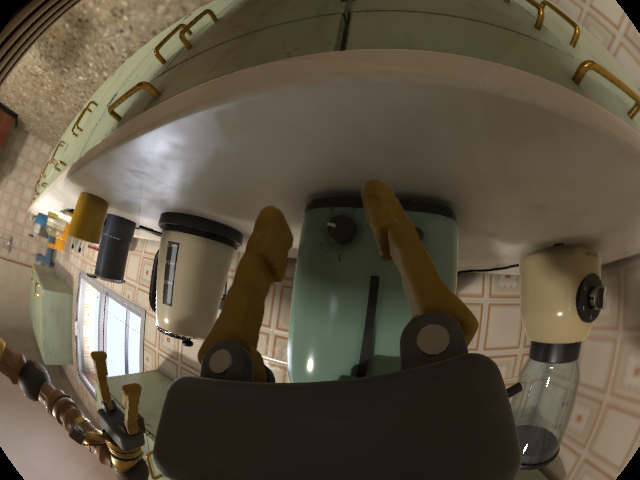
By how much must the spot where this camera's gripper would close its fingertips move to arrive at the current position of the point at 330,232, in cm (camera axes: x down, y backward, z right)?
(0.9, -4.5, 0.5)

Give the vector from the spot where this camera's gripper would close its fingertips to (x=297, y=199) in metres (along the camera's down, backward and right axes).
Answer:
(-0.027, -0.100, -0.026)

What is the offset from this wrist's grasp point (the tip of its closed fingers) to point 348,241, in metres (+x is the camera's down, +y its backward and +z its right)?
(0.016, -0.045, 0.019)

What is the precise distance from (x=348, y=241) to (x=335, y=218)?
0.069 feet

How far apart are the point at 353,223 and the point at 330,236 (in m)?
0.021

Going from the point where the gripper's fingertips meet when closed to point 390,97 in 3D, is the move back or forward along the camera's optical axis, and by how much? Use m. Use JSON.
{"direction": "back", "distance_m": 0.044}

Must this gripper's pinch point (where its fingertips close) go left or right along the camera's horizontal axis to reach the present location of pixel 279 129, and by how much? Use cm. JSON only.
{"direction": "left", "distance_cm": 2.8}

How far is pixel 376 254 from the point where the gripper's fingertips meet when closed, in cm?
6.5

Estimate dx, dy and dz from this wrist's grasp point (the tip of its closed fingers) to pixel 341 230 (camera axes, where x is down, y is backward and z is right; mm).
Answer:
(7, -43, 14)

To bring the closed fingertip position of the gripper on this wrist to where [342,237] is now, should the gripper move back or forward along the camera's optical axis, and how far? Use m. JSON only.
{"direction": "forward", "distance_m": 0.041}

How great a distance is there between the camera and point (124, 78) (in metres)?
0.382

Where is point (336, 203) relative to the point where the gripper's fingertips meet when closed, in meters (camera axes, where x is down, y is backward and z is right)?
(-0.017, -0.062, 0.011)

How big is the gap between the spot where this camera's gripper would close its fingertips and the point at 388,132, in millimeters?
61

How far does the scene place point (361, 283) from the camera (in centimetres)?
17.5

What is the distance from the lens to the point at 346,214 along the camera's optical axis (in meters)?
0.192

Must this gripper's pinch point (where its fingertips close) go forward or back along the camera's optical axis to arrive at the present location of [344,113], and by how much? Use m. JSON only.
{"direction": "back", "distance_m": 0.027}

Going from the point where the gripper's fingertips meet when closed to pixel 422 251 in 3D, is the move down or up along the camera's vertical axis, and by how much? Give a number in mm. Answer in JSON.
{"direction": "down", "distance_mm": 19}

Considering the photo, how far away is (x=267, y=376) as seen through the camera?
0.073m

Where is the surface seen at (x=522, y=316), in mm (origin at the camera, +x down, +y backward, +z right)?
(127, -261, 337)
